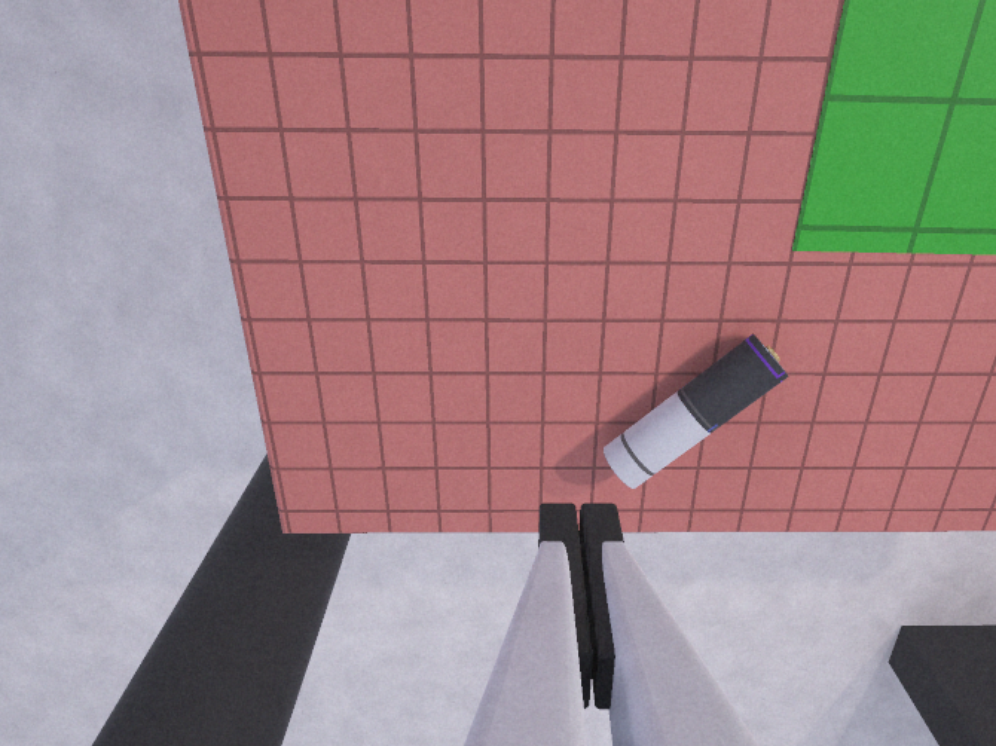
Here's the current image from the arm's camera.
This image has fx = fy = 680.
1. what move, relative to the hand itself, reaches the surface at (x=944, y=113)
Right by 11.3 centimeters, up by 6.1 centimeters, forward by 11.6 centimeters
2. The battery: still ahead of the fingertips after they advance 6.6 centimeters in the direction they face?
Yes
3. The gripper needs to line up with the battery; what side-to-side move does that take?
Right by 4.7 centimeters
